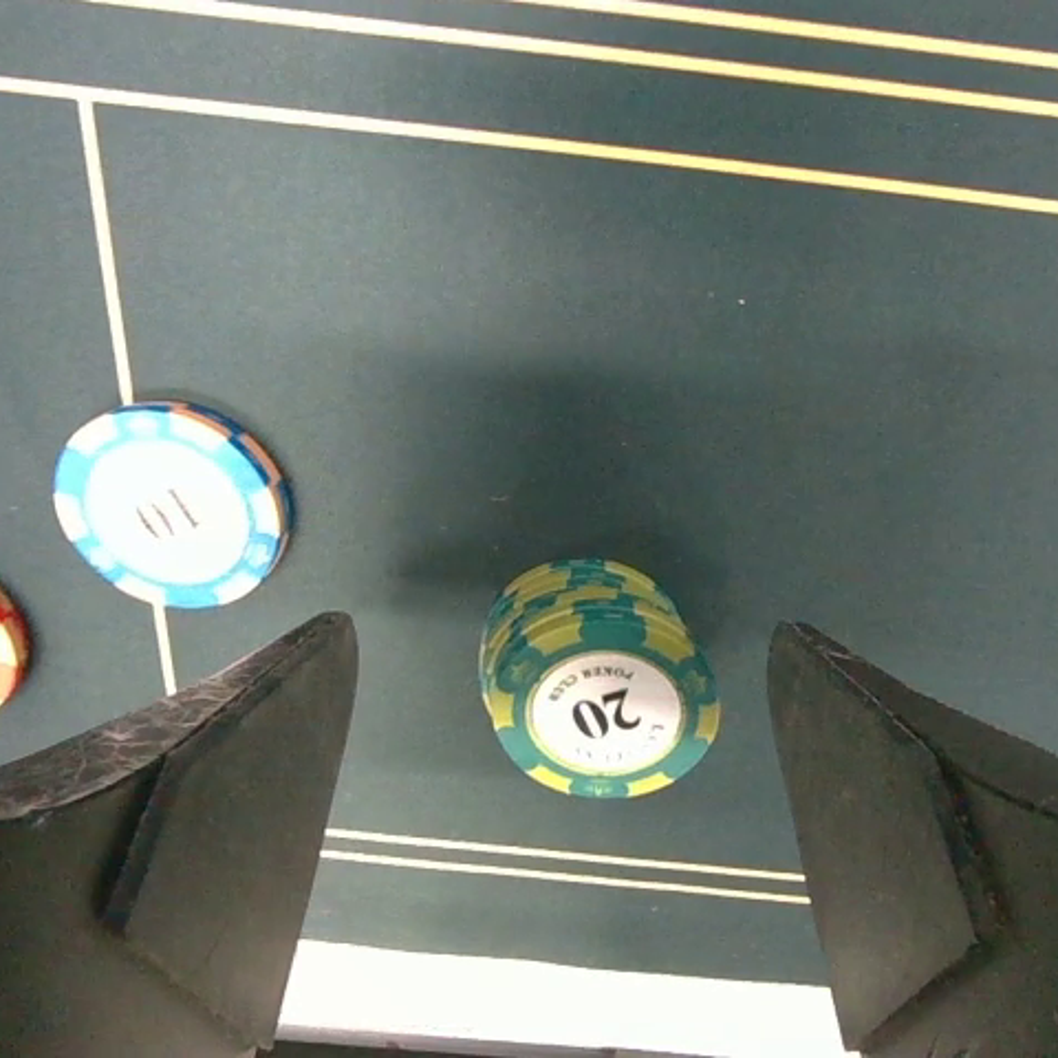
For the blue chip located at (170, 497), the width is 3.9 cm.
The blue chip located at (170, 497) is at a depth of 15.2 cm.
